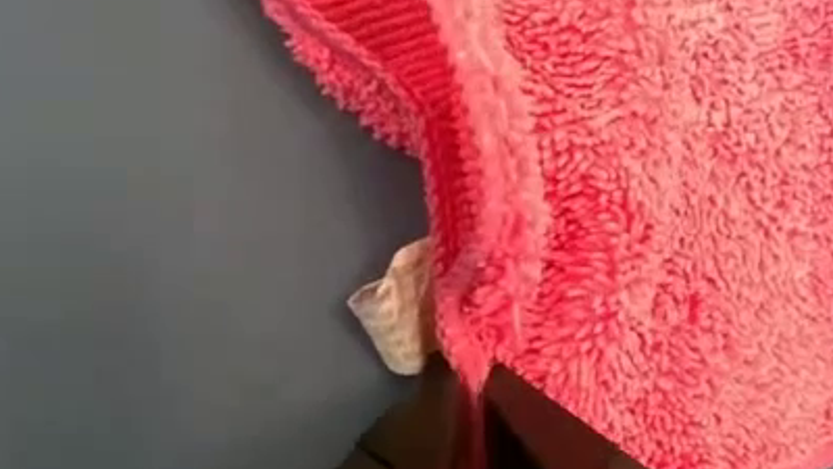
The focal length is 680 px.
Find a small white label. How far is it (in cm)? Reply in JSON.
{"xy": [394, 326], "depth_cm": 10.6}
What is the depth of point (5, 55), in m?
0.096
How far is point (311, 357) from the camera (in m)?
0.109
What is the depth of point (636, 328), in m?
0.120
